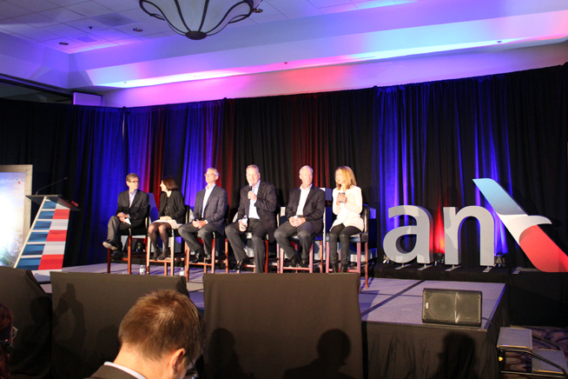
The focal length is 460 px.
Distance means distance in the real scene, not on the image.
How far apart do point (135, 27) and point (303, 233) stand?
12.3 feet

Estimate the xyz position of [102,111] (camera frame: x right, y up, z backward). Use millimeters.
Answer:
(-2941, 1257, -7437)

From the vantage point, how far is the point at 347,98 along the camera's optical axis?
20.1 feet

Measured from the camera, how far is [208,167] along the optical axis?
690 cm

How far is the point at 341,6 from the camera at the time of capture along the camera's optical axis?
18.4ft

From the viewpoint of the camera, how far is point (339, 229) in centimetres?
465

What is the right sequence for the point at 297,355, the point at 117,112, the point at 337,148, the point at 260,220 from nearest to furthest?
the point at 297,355 < the point at 260,220 < the point at 337,148 < the point at 117,112

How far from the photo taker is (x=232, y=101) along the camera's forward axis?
6.75 metres

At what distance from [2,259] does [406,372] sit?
546 centimetres

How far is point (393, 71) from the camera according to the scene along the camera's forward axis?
6089 mm

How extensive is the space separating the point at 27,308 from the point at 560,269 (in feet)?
16.4

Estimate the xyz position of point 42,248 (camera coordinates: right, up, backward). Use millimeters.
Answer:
(-2380, -577, -4531)

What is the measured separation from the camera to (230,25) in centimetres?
622

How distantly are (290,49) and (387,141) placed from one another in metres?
1.74

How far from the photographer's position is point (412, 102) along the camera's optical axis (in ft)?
19.2

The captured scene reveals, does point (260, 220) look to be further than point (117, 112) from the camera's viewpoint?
No

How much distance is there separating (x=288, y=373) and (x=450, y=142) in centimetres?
413

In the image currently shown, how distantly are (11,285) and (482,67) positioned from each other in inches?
213

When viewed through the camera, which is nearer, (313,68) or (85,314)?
(85,314)

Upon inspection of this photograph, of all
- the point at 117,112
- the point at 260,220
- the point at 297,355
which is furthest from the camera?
the point at 117,112

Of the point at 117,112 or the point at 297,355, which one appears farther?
the point at 117,112

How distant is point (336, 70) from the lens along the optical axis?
251 inches

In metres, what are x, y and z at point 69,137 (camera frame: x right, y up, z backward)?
(-3.37, 0.81, -7.25)
